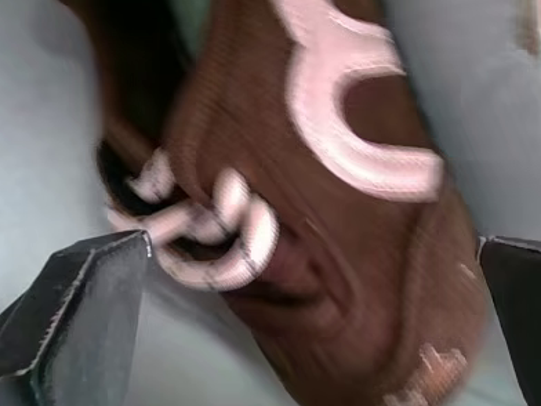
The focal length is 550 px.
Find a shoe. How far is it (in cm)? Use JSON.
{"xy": [279, 170], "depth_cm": 11.7}
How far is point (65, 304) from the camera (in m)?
0.070
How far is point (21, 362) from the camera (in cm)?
6.1
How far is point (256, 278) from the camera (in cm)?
12.4
